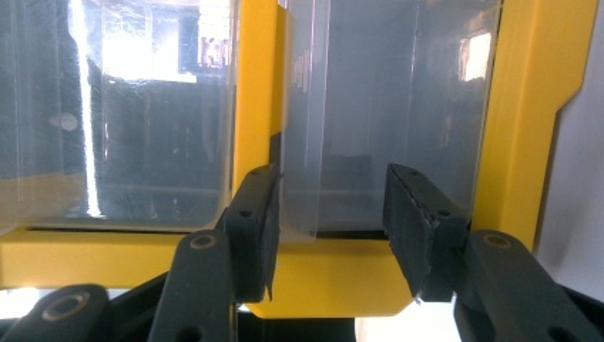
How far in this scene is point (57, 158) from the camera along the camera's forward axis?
0.087 m

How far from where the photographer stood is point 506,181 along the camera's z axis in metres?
0.112

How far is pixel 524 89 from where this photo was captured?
4.12 inches

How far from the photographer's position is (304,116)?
0.091m

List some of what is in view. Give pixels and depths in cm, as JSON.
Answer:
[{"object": "drawer", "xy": [314, 143], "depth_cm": 9.1}]

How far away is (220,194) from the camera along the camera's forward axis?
3.74 inches

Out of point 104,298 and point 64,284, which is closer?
point 104,298

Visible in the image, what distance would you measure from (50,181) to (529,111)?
0.153 metres

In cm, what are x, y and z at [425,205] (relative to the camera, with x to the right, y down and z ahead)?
(2.9, 0.8, 7.2)

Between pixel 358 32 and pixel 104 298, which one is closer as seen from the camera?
pixel 104 298

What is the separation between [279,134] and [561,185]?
0.349ft

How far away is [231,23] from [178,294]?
7.4cm

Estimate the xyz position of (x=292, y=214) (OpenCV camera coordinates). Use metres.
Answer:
(-0.003, 0.013, 0.091)

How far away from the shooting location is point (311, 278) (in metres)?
0.097

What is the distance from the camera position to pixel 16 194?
0.280 ft

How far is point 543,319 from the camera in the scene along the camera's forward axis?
44mm

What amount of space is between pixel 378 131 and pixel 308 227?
0.125ft
